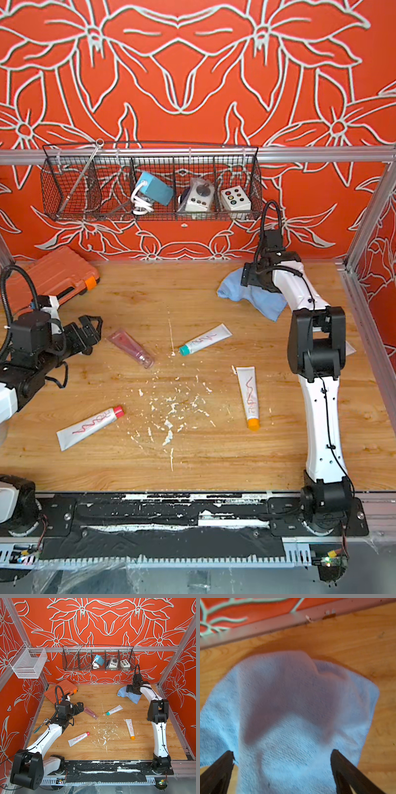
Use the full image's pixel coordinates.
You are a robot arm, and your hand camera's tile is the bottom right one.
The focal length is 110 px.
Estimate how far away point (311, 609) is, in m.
0.170
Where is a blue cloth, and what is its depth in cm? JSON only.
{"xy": [298, 700], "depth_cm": 12.1}
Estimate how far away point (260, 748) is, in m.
0.114
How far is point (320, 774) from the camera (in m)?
0.137
